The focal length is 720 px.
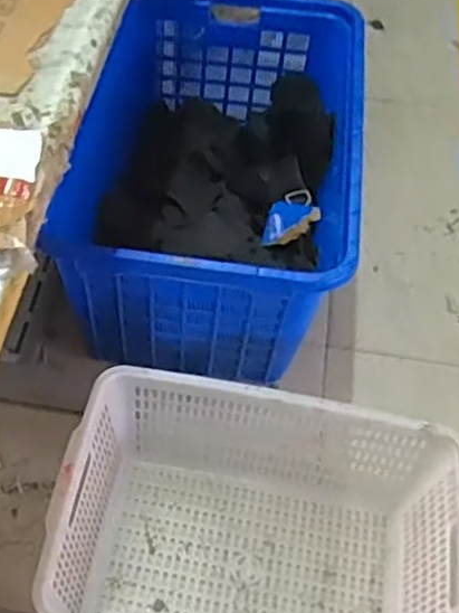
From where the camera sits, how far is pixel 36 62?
0.755 metres

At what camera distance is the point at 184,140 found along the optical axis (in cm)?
162.5

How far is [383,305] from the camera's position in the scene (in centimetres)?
152.9

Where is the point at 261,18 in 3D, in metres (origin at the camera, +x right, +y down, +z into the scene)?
(0.060, -0.589, 1.584)

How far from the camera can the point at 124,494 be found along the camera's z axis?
1234 millimetres

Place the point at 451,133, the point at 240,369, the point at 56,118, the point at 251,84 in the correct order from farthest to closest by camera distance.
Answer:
1. the point at 451,133
2. the point at 251,84
3. the point at 240,369
4. the point at 56,118

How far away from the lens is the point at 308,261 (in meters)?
1.339

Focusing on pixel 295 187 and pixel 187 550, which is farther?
pixel 295 187

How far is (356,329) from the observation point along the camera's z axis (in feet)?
4.932

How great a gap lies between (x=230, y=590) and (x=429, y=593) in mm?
308

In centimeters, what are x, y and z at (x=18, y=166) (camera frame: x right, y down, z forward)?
(-19.1, -12.4, 64.7)

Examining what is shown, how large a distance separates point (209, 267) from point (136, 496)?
440 mm

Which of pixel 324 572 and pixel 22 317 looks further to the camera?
pixel 22 317

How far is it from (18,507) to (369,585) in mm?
614

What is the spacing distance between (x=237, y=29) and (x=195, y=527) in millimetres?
1041

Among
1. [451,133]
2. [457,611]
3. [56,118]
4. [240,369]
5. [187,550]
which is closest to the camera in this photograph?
[56,118]

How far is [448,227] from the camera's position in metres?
1.708

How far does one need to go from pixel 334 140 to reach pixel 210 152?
305 mm

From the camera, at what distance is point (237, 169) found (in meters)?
1.567

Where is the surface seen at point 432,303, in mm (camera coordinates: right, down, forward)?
(420, 1, 1566)

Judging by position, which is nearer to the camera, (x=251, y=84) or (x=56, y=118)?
(x=56, y=118)

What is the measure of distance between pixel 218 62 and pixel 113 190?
38.5 cm

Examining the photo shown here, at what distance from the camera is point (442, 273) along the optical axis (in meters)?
1.629
